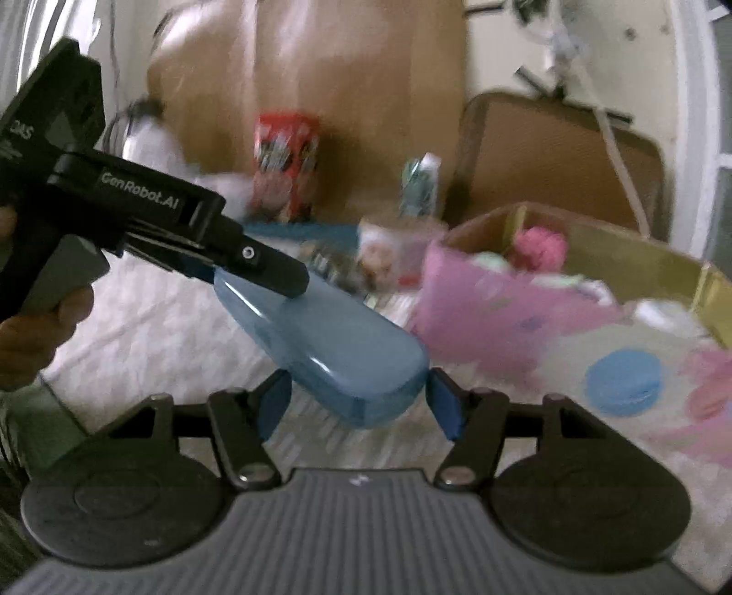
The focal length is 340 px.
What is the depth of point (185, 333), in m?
0.233
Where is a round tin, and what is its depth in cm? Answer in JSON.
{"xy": [394, 247], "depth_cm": 30.4}
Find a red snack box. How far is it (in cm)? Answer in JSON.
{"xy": [286, 165], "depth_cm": 51.6}
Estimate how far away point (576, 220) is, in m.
0.381
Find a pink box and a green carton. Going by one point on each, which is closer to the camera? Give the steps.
Pink box: at (503, 302), depth: about 18.5 cm
Green carton: at (421, 183), depth: about 50.0 cm
Comparison: 18.5 < 50.0
Closer: pink box
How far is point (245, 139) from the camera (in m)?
0.648
